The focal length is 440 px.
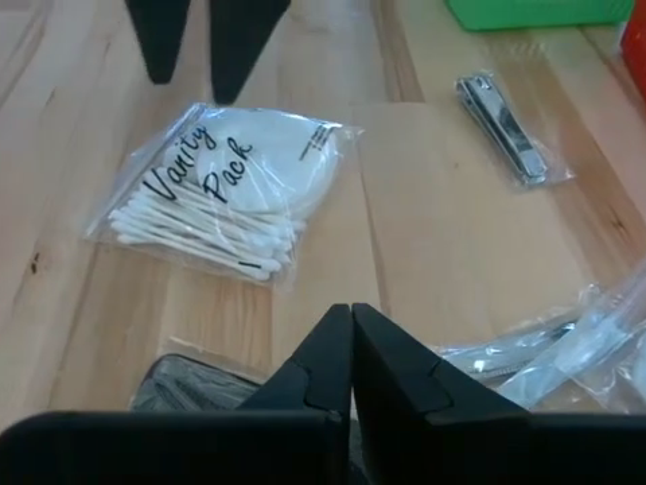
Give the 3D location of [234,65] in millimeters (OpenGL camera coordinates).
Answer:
(-40, 81, -199)

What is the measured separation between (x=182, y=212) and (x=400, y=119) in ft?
0.442

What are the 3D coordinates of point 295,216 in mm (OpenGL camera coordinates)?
(-12, 12, -192)

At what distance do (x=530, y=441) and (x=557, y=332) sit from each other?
15.7cm

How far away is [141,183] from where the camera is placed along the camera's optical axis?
199 millimetres

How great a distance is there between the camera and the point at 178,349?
0.166 metres

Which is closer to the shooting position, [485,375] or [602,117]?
[485,375]

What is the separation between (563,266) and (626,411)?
0.221 feet

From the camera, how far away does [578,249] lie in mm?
200

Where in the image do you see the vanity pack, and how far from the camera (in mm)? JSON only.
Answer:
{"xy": [220, 182], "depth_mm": 194}

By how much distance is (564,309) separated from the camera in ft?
0.595

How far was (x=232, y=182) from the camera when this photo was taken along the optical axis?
193 mm

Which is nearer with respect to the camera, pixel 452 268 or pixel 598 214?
pixel 452 268

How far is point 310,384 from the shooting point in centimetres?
6.4

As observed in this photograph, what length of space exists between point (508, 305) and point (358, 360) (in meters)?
0.120

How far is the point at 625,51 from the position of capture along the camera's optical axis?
0.955 ft

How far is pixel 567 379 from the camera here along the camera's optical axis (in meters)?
0.159

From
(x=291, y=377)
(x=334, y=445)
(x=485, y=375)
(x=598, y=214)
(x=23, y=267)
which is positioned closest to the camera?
(x=334, y=445)
